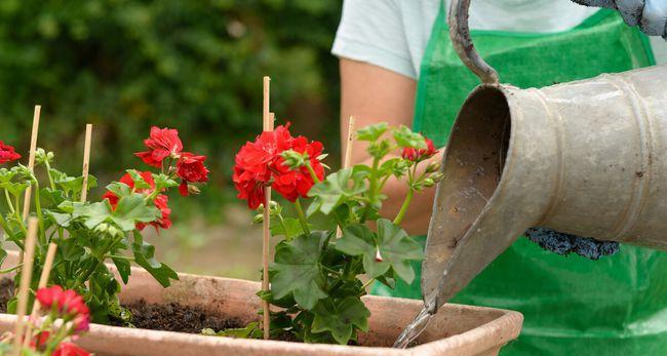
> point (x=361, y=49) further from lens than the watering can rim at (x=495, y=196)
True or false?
true
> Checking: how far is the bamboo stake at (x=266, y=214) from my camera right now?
The depth is 1.62 m.
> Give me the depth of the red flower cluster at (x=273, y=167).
1.57 m or so.
